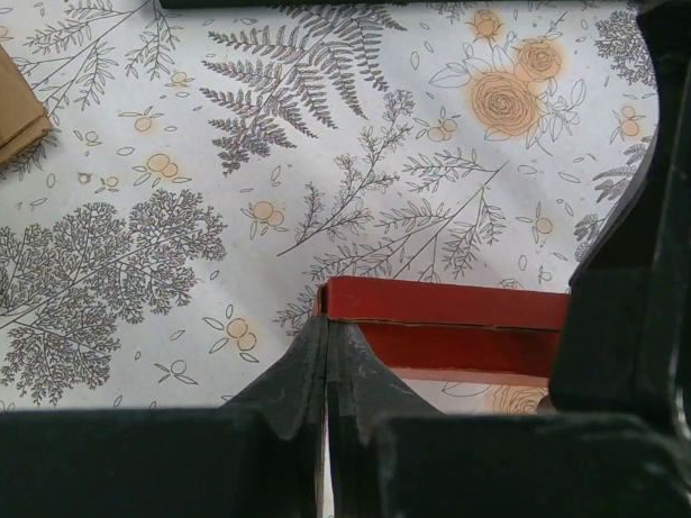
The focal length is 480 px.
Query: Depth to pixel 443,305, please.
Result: 149 mm
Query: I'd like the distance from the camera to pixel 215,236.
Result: 239 mm
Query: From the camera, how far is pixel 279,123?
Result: 262 mm
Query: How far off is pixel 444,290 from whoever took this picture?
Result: 152 mm
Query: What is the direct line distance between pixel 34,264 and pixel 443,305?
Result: 194 mm
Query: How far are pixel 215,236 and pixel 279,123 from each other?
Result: 72 mm
